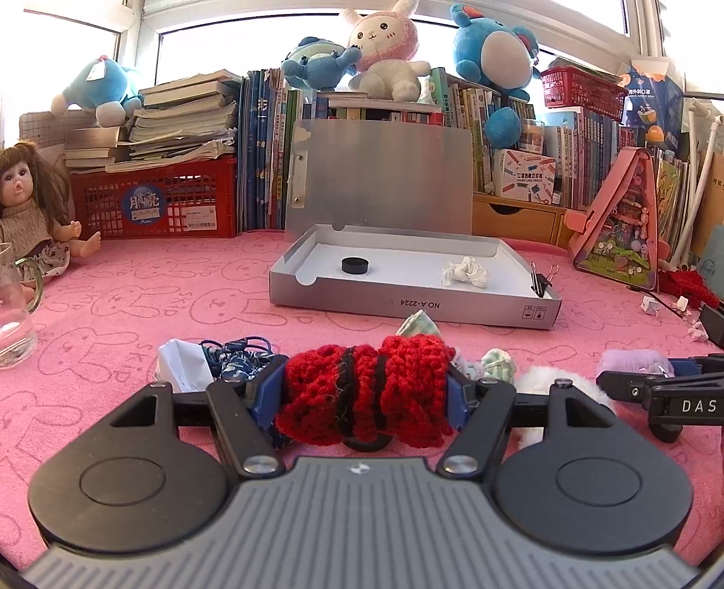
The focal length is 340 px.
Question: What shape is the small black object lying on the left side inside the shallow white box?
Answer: Round, like a short cylinder

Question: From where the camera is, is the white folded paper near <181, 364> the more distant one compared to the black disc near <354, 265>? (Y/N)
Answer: N

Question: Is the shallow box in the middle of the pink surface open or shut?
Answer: Open

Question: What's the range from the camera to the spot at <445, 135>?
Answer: 53.9 centimeters

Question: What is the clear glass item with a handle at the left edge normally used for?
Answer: It is used for holding drinks.

